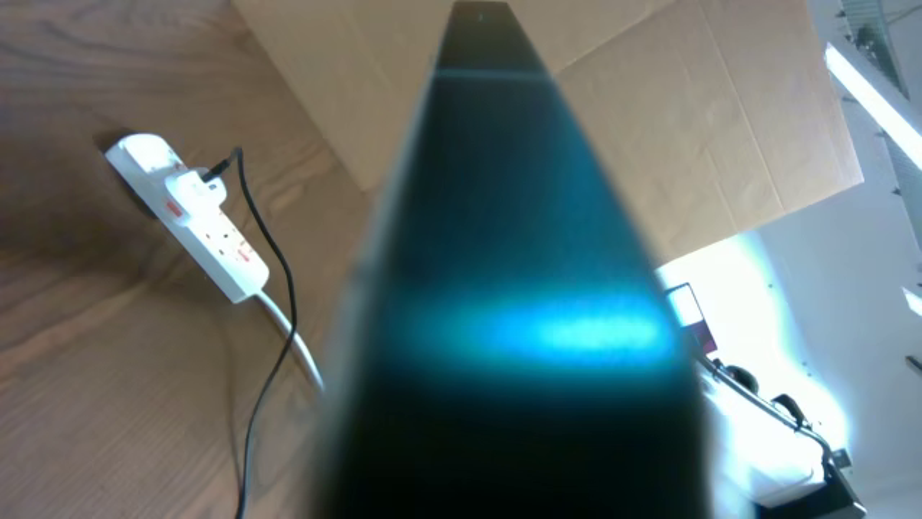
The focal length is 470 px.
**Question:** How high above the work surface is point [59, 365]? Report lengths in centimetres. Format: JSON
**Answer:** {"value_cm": 0.0}

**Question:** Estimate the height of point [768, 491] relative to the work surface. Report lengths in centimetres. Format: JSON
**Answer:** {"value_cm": 42.8}

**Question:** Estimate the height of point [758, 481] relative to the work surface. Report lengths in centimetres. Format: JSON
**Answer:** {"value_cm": 42.5}

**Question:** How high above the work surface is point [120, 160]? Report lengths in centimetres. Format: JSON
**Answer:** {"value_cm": 1.5}

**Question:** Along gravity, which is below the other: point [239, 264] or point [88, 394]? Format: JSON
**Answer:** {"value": "point [88, 394]"}

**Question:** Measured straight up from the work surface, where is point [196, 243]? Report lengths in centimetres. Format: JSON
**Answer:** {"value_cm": 1.8}

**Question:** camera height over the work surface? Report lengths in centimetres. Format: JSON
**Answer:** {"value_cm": 42.4}

